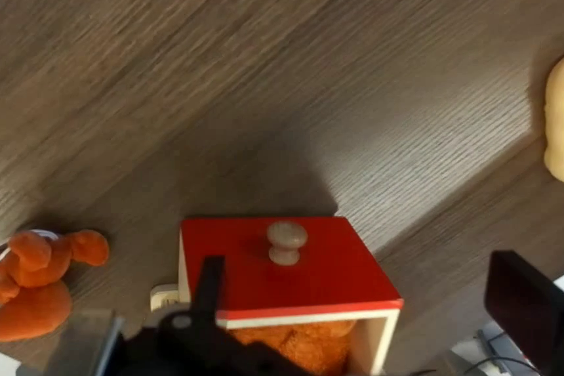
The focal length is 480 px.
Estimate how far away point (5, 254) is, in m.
0.28
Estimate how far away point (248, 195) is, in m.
0.32
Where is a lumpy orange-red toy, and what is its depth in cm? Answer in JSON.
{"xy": [29, 291], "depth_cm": 28.1}
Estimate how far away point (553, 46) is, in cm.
30.3
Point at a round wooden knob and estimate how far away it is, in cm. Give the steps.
Pixel: (286, 232)
Endpoints: (287, 221), (287, 265)
Size in the image = 265 - 221 = 44 px
True size ≈ 2.7 cm
Distance = focal length × true size / size in the image = 480 × 2.7 / 44 = 29.5 cm
